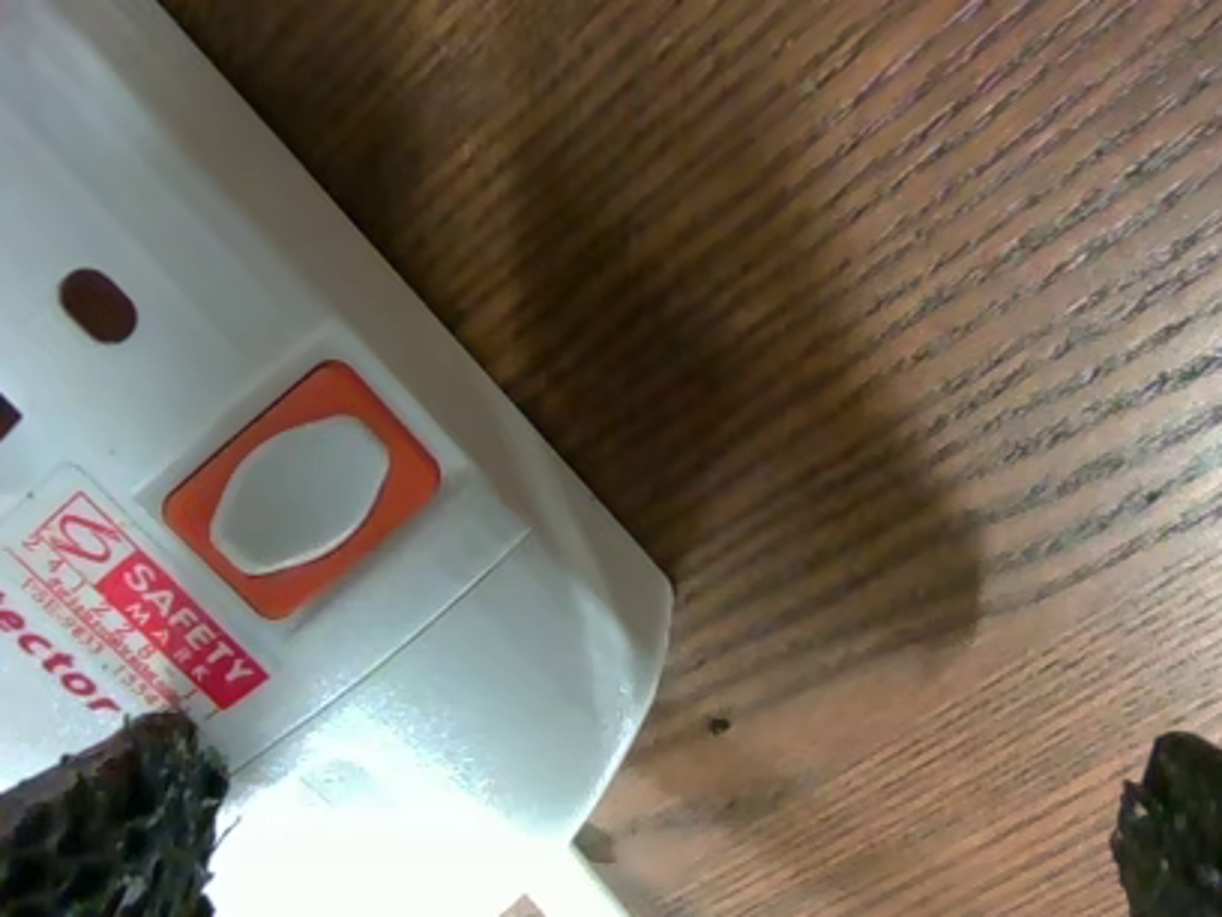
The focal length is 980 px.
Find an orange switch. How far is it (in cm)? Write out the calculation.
Pixel: (318, 480)
Opposite edges: (217, 571), (394, 413)
Apparent size = √((394 − 217)² + (571 − 413)²) = 237 px
Actual size ≈ 2.3 cm
Depth = focal length × actual size / apparent size = 980 × 2.3 / 237 = 9.5 cm
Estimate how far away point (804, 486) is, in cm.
11.3
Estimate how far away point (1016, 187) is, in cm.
10.0
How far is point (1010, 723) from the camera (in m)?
0.123
